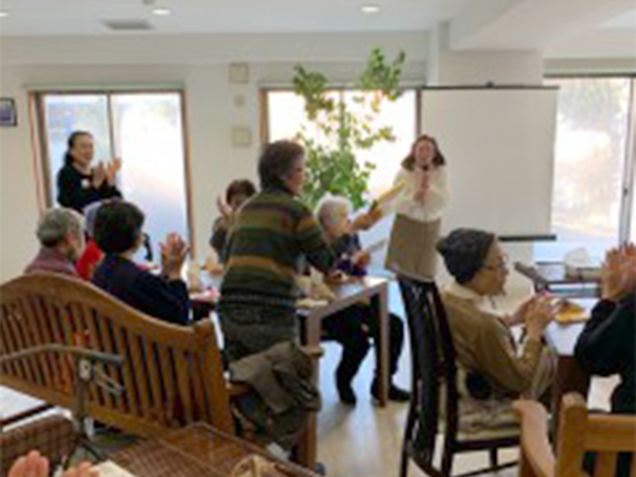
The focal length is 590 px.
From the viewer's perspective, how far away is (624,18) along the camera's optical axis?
4738 mm

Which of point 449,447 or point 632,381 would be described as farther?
point 449,447

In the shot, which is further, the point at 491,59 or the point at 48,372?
the point at 491,59

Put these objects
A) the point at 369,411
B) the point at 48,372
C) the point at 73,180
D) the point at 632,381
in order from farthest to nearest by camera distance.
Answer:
1. the point at 73,180
2. the point at 369,411
3. the point at 48,372
4. the point at 632,381

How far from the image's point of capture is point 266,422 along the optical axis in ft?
6.15

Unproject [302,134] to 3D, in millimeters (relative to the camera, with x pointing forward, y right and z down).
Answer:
(5094, -132, -899)

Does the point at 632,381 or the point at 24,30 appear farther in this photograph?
the point at 24,30

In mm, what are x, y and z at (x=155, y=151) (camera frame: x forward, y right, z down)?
(5828, -1603, -861)

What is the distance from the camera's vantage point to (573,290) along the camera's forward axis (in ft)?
9.12

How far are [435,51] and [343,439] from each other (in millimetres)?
3551

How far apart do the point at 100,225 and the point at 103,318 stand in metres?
0.39

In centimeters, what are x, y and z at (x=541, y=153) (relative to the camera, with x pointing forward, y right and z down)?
(496, 187, -72)

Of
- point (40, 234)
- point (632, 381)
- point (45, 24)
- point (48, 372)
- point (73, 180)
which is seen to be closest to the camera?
point (632, 381)

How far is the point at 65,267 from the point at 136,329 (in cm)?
77

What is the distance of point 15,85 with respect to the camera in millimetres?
5555

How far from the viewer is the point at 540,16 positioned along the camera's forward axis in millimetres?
3564

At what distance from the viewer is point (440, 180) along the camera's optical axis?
410 centimetres

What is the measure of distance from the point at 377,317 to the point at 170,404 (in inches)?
60.0

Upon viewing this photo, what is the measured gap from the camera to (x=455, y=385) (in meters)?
1.92

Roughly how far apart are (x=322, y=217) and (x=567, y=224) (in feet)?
12.3

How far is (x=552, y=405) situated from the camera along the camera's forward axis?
194 cm

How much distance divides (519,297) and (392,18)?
255 cm

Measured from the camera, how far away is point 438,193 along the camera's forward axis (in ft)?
13.4
